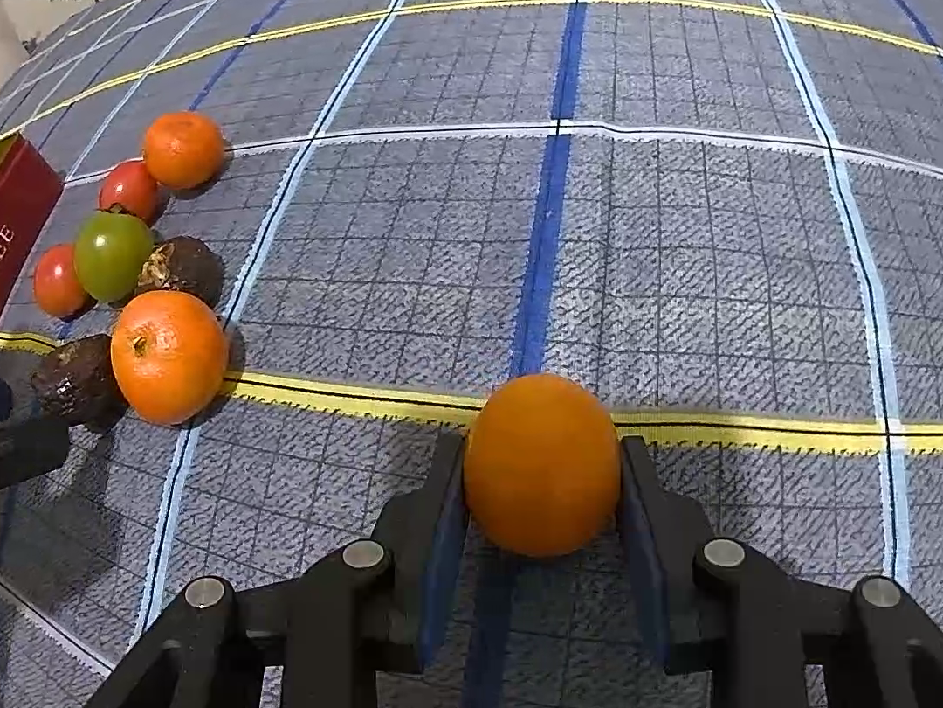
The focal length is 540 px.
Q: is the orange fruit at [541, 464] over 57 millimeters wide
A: No.
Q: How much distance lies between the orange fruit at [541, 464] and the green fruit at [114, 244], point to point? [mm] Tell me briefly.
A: approx 179 millimeters
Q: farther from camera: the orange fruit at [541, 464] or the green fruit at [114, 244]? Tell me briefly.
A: The green fruit.
